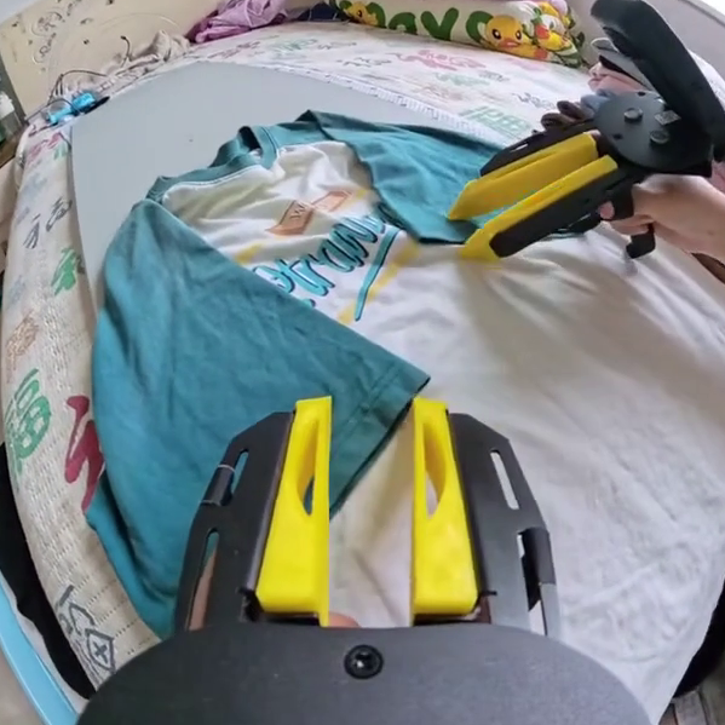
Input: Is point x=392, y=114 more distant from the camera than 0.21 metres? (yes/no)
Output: Yes
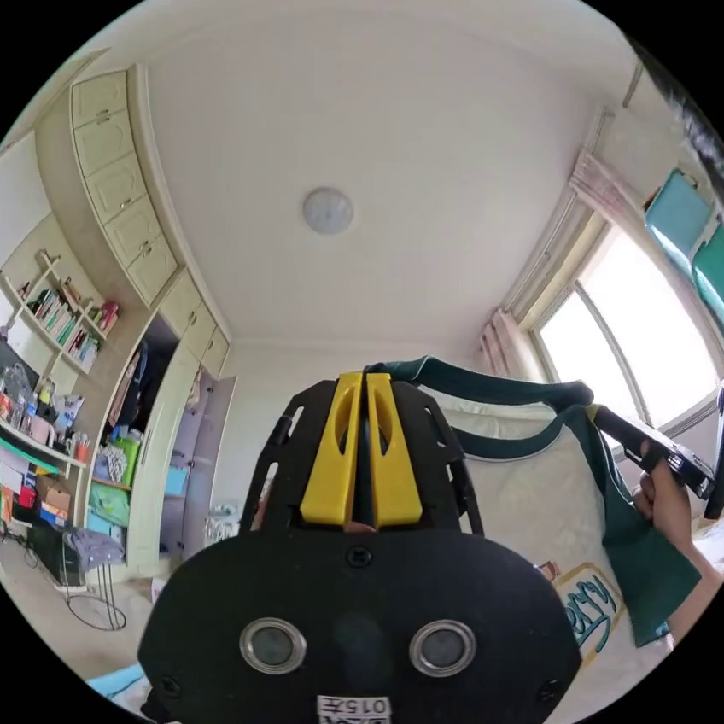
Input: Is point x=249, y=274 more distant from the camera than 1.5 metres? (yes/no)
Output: Yes
